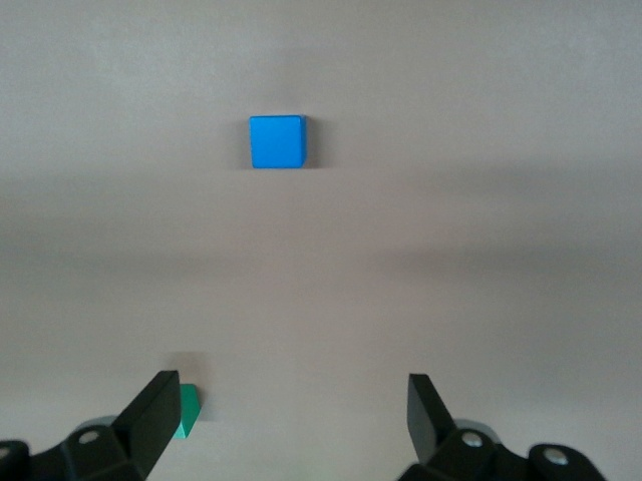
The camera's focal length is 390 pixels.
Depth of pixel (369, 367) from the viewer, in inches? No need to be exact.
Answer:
20
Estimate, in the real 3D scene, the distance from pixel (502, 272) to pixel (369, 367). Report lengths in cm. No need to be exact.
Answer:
20
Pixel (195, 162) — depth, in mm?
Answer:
430
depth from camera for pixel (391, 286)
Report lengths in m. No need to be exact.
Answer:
0.47
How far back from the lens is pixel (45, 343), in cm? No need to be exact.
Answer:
53
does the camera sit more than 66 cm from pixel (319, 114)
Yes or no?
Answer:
No.
